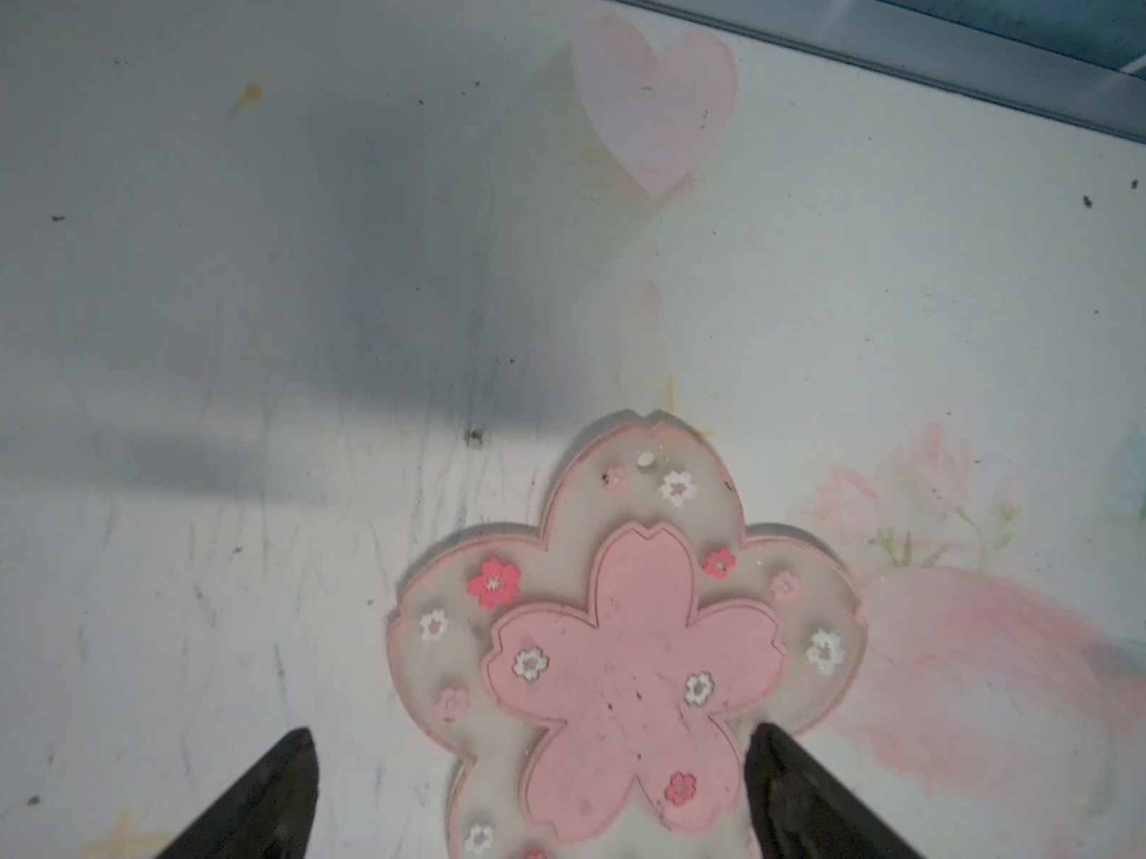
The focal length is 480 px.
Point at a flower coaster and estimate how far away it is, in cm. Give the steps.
Pixel: (597, 651)
Opposite edges: (448, 813), (813, 542)
Apparent size = √((813 − 448)² + (813 − 542)²) = 455 px
Actual size ≈ 14.5 cm
Distance from the camera = focal length × actual size / apparent size = 480 × 14.5 / 455 = 15.3 cm
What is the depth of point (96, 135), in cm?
12.7
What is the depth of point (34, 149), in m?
0.126
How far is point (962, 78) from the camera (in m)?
0.170
